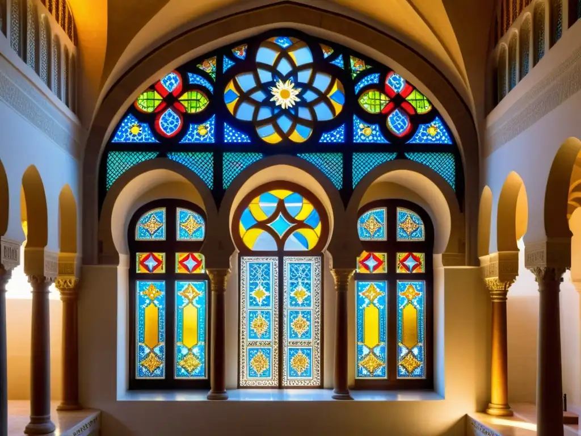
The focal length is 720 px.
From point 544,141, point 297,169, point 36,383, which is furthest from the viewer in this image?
point 297,169

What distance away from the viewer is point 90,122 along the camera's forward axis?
33.3 ft

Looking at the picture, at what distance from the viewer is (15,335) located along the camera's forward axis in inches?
450

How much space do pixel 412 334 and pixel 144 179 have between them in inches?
186

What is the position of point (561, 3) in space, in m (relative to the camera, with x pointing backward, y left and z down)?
(-7.19, -2.70, -2.14)

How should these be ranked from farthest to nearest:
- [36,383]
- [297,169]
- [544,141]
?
[297,169] → [36,383] → [544,141]

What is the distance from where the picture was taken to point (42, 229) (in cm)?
858

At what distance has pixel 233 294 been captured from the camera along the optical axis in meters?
11.2

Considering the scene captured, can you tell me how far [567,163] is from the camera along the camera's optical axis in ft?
23.8

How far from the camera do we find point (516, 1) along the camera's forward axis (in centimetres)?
872

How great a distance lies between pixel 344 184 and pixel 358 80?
5.37 feet

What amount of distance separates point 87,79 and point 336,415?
5.84m

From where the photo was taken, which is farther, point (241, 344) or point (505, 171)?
point (241, 344)

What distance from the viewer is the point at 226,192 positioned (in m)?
10.4

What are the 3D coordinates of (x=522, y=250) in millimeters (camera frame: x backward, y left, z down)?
(-12133, -3891, 538)

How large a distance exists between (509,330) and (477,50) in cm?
447

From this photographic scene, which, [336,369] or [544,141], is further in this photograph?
[336,369]

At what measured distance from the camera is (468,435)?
1005cm

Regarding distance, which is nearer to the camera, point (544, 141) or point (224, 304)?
point (544, 141)

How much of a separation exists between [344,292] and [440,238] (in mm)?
1719

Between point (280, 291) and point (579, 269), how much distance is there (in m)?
4.56

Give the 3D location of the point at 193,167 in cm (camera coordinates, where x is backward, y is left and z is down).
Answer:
(-1055, 141, -74)

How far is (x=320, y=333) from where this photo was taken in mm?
11258
